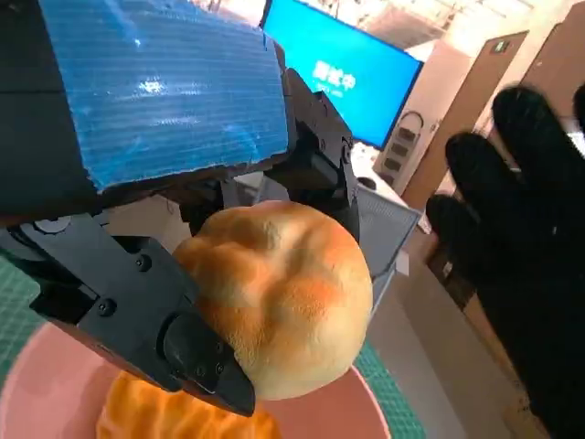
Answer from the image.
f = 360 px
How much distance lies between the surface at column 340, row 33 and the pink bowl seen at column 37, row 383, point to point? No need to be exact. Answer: Best guess: 1.2 m.
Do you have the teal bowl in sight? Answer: No.
